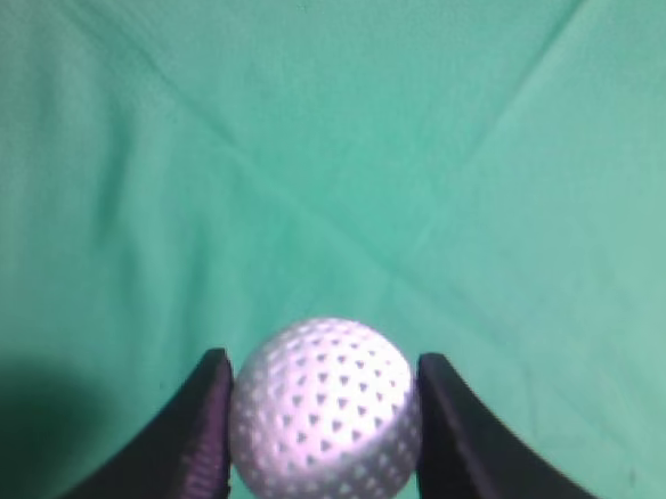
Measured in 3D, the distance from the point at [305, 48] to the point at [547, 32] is 5.1 inches.
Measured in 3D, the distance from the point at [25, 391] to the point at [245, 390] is 8.0 inches.
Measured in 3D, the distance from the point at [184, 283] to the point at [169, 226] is 1.2 inches.
